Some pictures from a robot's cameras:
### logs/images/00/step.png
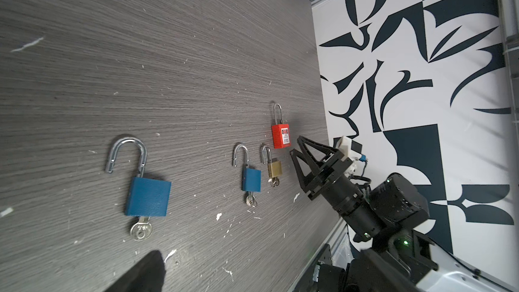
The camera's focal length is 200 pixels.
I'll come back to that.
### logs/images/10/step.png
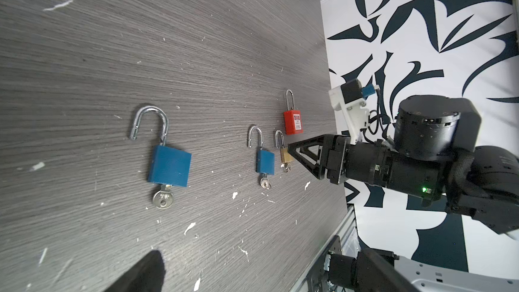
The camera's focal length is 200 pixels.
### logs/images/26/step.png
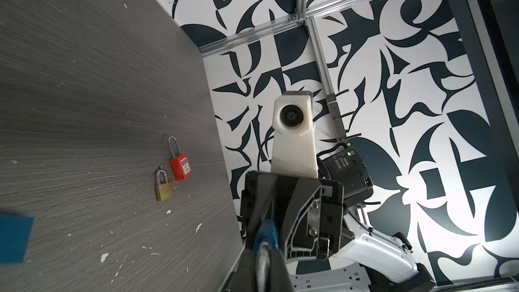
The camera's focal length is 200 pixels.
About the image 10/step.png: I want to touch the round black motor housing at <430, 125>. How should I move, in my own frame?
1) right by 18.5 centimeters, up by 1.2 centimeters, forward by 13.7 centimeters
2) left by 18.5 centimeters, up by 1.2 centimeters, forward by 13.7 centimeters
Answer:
1
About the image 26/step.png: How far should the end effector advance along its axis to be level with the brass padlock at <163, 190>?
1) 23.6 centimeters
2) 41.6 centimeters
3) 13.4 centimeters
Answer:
1
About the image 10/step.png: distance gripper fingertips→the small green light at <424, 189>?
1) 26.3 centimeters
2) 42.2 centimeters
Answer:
1
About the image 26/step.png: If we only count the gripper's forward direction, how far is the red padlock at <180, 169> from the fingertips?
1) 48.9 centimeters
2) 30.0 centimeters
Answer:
2
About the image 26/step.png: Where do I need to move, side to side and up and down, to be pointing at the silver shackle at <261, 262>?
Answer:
Right by 0.2 centimeters, up by 1.2 centimeters
